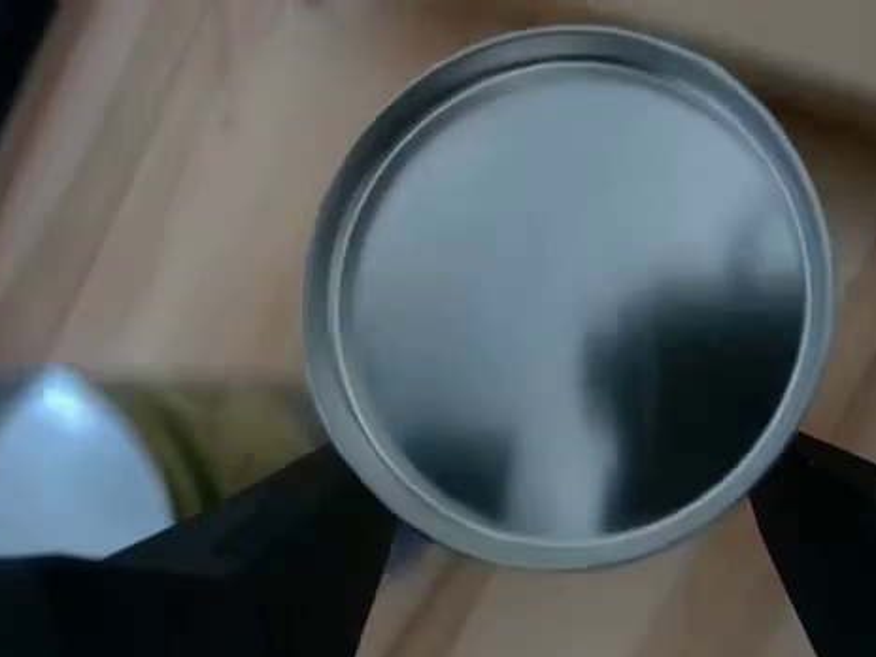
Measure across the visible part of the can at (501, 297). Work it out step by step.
True span ≈ 6.7 cm
Endpoints: (304, 297), (833, 297)
Span in the image = 833 − 304 = 529 px
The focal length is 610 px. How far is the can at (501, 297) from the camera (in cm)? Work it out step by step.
Depth = focal length × true span ÷ span in the image = 610 × 6.7 ÷ 529 = 7.7 cm
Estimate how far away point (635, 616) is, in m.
0.162
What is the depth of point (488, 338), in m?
0.078
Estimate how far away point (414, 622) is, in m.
0.177
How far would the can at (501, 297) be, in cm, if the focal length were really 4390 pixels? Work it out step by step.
Depth = focal length × true span ÷ span in the image = 4390 × 6.7 ÷ 529 = 55.6 cm
